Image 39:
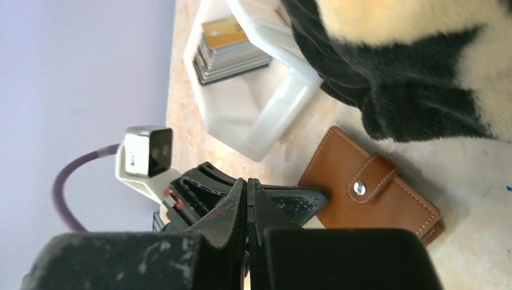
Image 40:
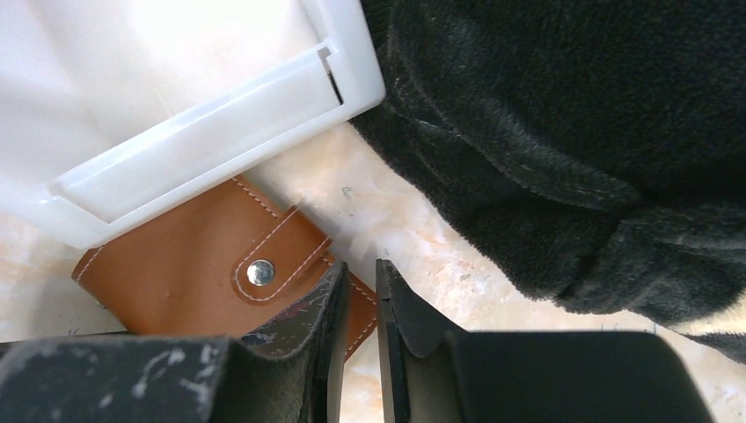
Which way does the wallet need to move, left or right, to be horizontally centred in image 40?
right

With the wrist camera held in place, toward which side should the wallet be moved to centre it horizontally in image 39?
left

